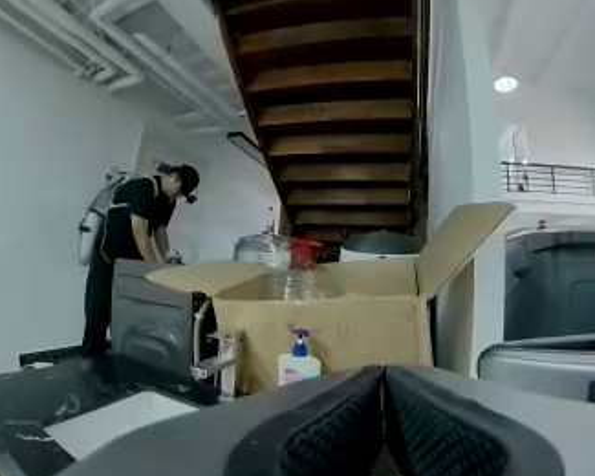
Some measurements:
[request] Would you say the spot at pixel column 299, row 141 or the spot at pixel column 218, row 90 is farther from the camera? Answer in a sentence.
[reply] Given the spot at pixel column 299, row 141 and the spot at pixel column 218, row 90, the farther one from the lens is the spot at pixel column 218, row 90.
[request] From the camera, how far is the spot at pixel column 218, row 286? (Unit: centimetres) Answer in a sentence.
[reply] The camera depth at the spot at pixel column 218, row 286 is 84 centimetres.
[request] Next: the spot at pixel column 575, row 185 or the spot at pixel column 478, row 335, which is closer to the camera? Answer in a sentence.
[reply] Comparing the spot at pixel column 575, row 185 and the spot at pixel column 478, row 335, the smaller distance from the camera belongs to the spot at pixel column 478, row 335.
[request] Is the spot at pixel column 465, row 304 nearer to the camera than the spot at pixel column 165, row 41, or the other way round? Answer in a sentence.
[reply] Weighing the spot at pixel column 165, row 41 against the spot at pixel column 465, row 304 for camera distance, the nearer is the spot at pixel column 465, row 304.
